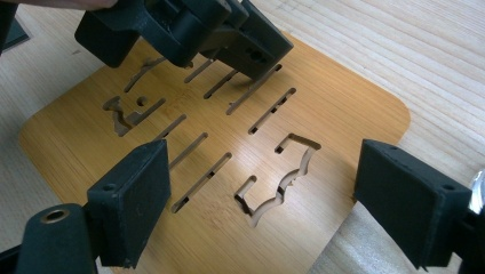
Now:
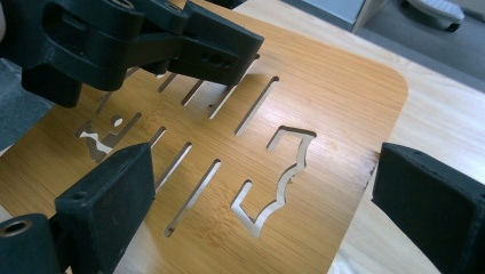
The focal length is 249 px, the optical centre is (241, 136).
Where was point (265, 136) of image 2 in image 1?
moved
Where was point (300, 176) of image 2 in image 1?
moved
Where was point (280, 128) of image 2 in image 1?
moved
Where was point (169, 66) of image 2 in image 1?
moved
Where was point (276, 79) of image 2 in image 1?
moved
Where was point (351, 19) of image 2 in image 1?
out of view
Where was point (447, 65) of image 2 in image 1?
out of view
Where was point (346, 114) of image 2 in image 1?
moved
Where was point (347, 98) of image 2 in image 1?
moved
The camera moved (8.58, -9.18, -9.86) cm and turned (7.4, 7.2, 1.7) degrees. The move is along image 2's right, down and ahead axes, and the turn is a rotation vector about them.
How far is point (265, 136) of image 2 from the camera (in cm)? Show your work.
In image 1: it moved, so can't triangulate
Estimated depth: about 9.6 cm
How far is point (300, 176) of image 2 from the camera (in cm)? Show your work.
In image 1: it moved, so can't triangulate
Estimated depth: about 8.9 cm
